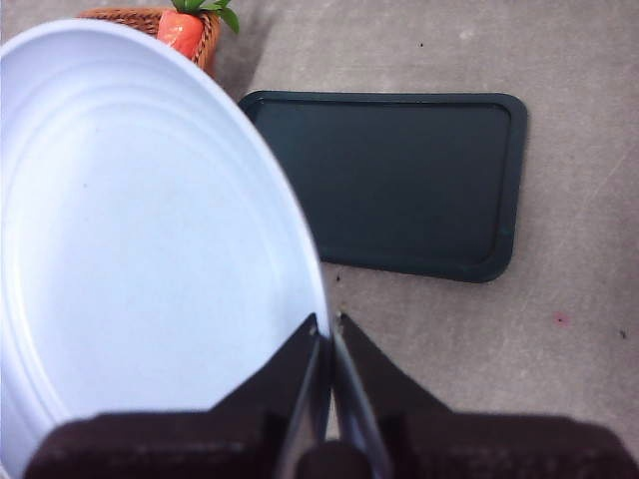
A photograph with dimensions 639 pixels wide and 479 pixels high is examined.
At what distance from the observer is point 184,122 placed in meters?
0.148

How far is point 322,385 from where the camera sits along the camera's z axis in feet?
0.392

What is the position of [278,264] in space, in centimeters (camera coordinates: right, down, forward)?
(-1.6, 0.9, 14.8)

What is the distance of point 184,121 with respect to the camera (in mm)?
148

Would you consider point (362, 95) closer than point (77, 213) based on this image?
No

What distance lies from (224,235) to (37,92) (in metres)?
0.085

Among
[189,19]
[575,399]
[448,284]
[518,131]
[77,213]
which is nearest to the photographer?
[77,213]

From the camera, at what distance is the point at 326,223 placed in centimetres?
37.7

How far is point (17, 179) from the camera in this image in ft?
0.583

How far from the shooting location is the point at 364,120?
40.8 cm

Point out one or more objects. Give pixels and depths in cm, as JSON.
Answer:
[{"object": "blue plate", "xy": [130, 229], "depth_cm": 16.9}]

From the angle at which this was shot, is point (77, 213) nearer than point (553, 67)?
Yes

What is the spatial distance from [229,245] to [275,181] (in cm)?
4.4

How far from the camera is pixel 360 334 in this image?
0.114 m

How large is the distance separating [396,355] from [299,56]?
1.034ft

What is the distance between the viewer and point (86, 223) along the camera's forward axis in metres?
0.175

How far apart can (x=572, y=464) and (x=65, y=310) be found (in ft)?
0.618

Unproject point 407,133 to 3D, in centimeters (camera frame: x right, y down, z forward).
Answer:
(7.0, -9.1, 39.0)
